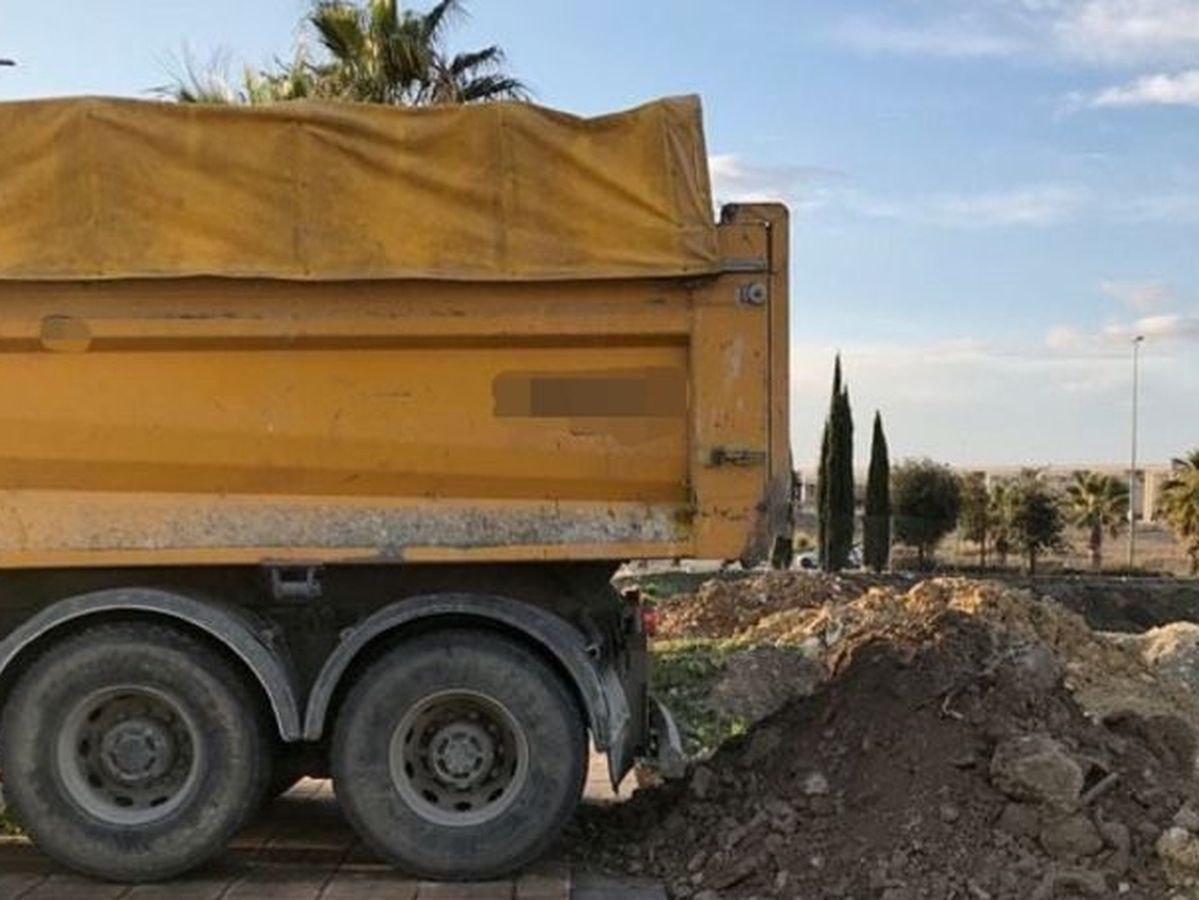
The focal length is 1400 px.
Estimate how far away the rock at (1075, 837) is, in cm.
578.1
